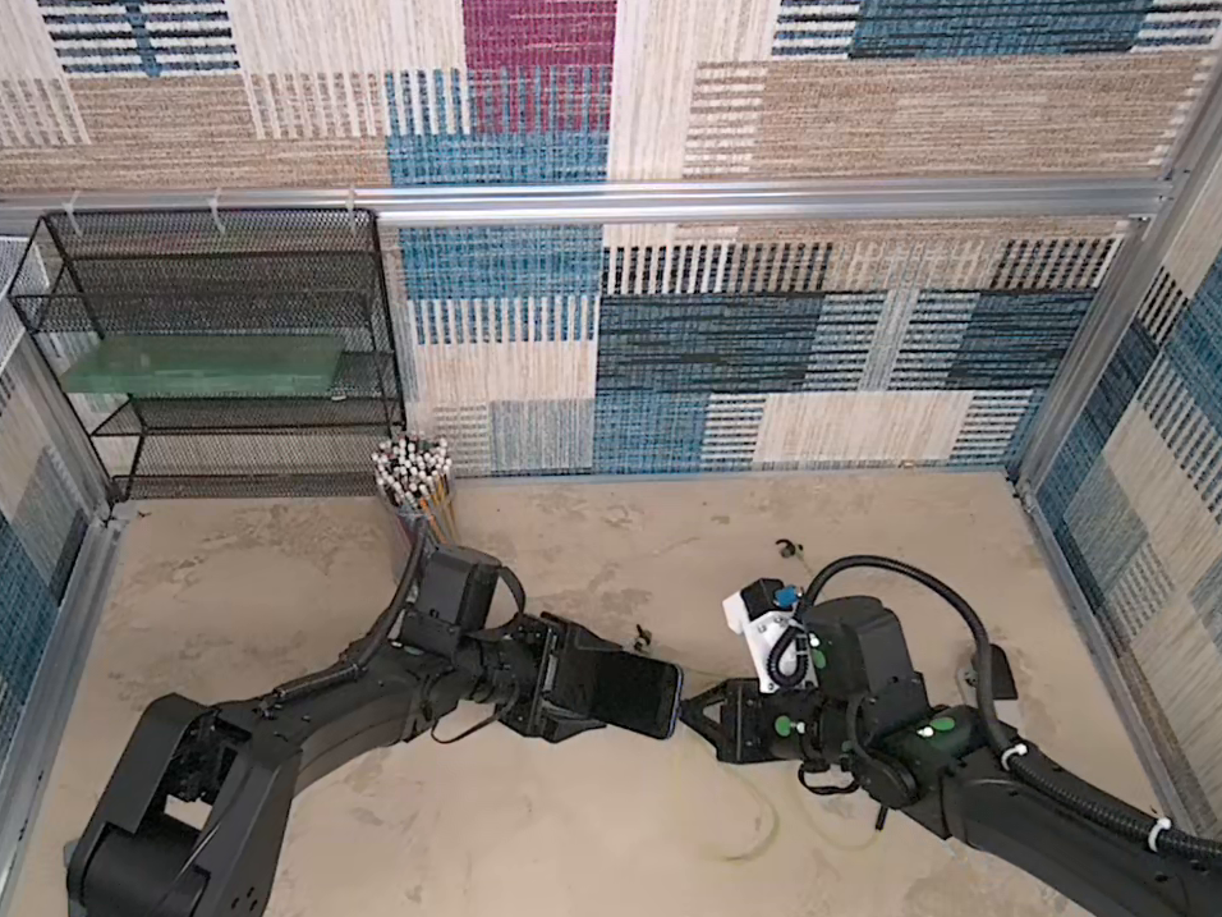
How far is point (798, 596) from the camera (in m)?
0.783
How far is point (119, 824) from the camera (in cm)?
52.2
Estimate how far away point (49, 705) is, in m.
1.076
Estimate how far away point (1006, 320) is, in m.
1.103
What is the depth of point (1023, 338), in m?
1.126
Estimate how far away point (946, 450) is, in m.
1.250
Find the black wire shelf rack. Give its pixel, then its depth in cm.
(240, 351), 108.5 cm
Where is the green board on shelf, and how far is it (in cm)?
(104, 365), 104.0 cm
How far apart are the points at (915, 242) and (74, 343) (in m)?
0.932
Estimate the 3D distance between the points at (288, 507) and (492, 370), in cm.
30.9
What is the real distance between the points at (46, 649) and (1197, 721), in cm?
125.2
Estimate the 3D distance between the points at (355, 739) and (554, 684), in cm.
24.2
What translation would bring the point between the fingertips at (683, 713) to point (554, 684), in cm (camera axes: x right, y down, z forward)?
-11.5, -2.8, -2.3
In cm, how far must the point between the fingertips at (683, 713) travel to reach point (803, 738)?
14.4
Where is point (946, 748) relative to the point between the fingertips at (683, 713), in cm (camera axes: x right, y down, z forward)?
13.1, -1.1, -23.9
